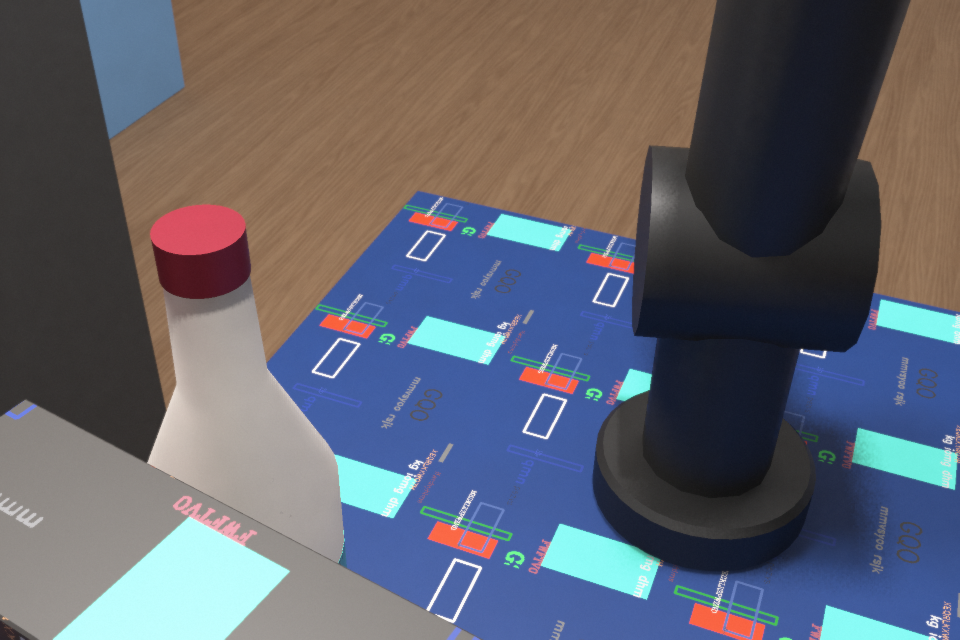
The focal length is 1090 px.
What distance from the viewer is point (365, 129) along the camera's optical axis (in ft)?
7.776

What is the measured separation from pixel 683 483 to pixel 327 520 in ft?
0.898

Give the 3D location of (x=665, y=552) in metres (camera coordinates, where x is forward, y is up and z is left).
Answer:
(0.621, -0.133, -0.106)

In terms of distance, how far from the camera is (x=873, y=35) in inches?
16.85

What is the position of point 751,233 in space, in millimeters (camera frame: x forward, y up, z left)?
(507, 40, -126)

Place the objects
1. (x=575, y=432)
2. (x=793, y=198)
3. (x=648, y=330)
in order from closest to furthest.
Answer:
(x=793, y=198) < (x=648, y=330) < (x=575, y=432)

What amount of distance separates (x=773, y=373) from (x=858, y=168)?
0.114m

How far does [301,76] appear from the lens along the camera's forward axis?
2.576m

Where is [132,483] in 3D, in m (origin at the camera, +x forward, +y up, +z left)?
(0.285, -0.043, 0.091)

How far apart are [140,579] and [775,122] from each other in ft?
1.050

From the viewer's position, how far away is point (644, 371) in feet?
2.516

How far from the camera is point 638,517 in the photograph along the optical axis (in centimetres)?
62.0

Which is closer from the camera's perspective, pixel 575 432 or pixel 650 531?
pixel 650 531

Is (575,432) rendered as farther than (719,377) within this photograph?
Yes

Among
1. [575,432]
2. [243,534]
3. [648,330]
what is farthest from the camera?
[575,432]

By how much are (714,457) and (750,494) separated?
0.135 ft

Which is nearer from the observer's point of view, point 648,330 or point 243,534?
point 243,534

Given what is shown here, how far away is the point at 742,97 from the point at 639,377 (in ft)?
1.085

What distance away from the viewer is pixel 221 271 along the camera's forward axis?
0.346 m

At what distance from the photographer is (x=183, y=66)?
2.608 m

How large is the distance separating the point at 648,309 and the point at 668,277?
0.069 ft

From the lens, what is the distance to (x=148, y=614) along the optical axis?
9.92 inches

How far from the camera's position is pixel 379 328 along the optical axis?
2.626 ft
